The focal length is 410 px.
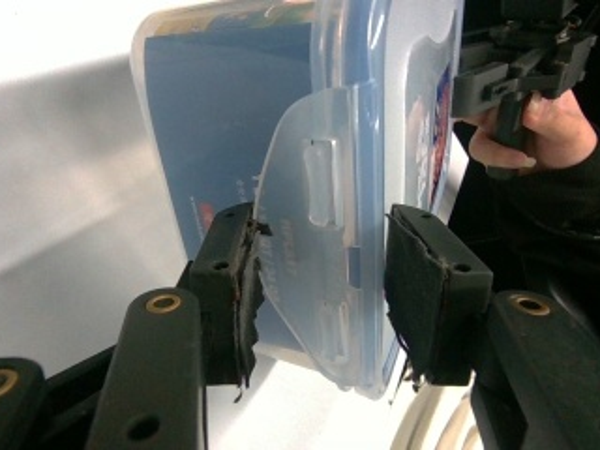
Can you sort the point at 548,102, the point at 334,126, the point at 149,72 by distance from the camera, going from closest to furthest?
the point at 334,126
the point at 149,72
the point at 548,102

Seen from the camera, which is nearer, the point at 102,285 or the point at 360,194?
the point at 360,194

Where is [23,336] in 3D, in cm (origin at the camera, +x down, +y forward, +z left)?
(3.2, 11.1, 7.8)

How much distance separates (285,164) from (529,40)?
0.794ft

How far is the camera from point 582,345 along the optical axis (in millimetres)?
62

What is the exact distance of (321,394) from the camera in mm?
185

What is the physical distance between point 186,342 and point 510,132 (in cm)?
29.4

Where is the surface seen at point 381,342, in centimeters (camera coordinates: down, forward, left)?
(3.5, 12.1, -2.4)

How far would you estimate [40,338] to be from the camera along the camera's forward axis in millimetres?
114

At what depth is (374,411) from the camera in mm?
206

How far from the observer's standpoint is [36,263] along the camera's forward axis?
12.1 centimetres

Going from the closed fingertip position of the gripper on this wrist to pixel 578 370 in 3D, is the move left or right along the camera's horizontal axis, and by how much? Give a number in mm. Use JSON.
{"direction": "right", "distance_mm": 32}

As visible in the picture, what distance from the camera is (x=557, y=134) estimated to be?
0.29 metres

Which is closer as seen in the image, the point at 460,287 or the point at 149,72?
the point at 460,287

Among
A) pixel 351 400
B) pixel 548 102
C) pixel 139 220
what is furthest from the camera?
pixel 548 102

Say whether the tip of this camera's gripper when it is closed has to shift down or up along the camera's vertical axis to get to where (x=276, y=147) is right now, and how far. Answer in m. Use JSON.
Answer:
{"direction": "up", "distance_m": 0.021}

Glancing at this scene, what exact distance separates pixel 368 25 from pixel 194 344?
0.239ft

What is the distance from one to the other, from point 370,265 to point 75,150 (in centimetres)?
11.4

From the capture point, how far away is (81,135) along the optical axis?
0.491 feet

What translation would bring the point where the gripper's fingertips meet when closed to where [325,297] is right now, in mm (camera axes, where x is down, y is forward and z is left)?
(18, 4, -1)

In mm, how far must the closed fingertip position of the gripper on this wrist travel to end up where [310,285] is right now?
17

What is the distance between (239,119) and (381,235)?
0.05 metres

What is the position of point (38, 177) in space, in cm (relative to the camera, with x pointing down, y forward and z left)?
(-1.6, 13.2, 8.7)

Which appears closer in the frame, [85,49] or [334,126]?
[334,126]

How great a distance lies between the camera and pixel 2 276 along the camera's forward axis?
11.3cm

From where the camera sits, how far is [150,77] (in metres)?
0.12

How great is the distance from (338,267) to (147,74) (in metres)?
0.08
